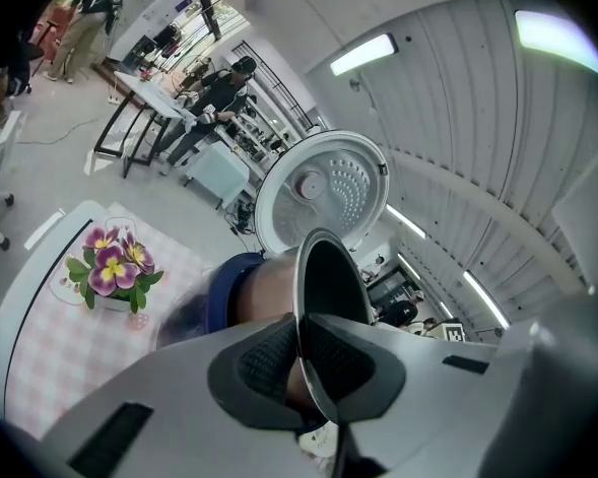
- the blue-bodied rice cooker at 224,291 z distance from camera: 15 cm
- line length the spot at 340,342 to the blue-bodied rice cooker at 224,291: 13 cm
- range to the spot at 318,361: 9 cm
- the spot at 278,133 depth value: 262 cm
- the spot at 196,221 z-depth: 153 cm
